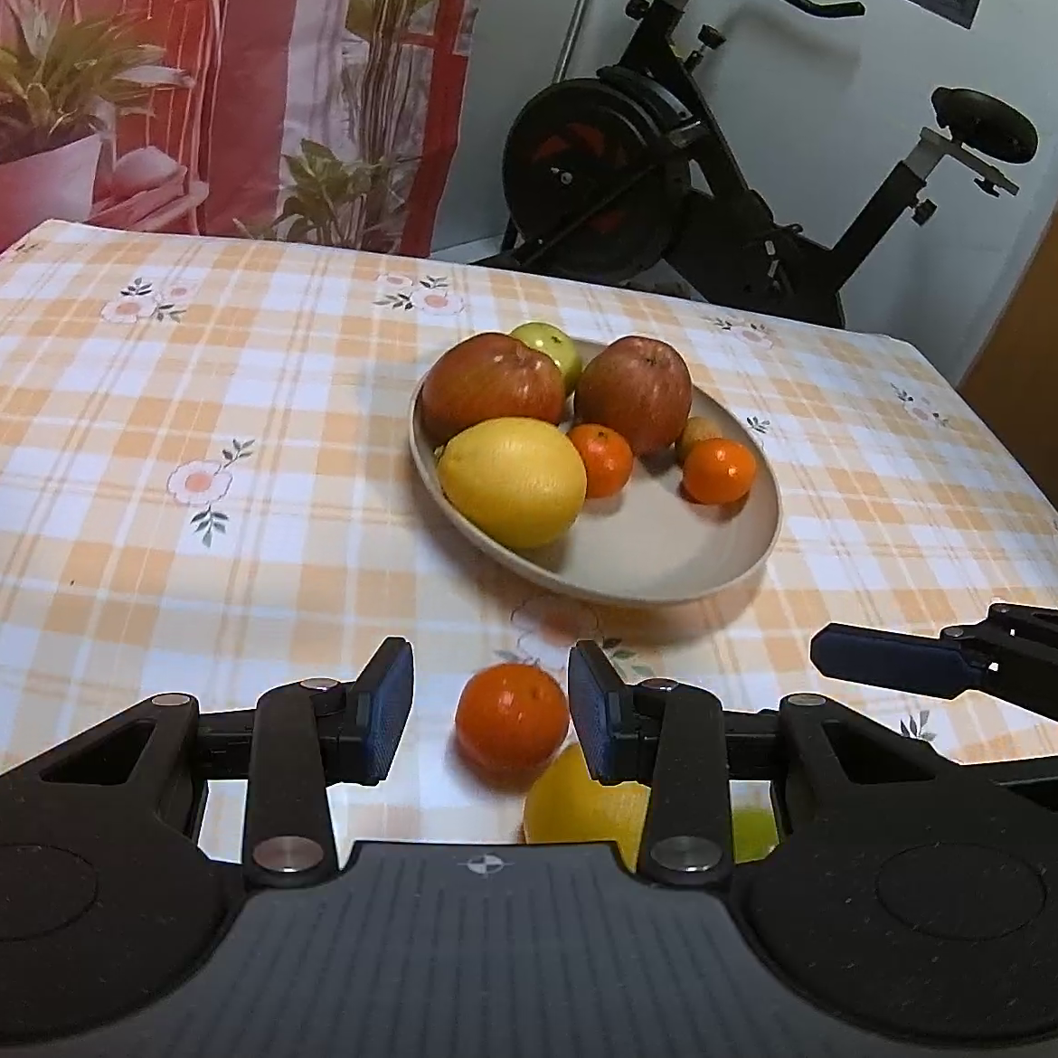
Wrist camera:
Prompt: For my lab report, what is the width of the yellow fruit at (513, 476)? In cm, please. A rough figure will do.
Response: Somewhere near 6 cm.

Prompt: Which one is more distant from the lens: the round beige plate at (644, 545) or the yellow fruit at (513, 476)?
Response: Farther: the round beige plate

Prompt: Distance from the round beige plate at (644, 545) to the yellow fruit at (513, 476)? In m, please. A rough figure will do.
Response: Looks like 0.09 m.

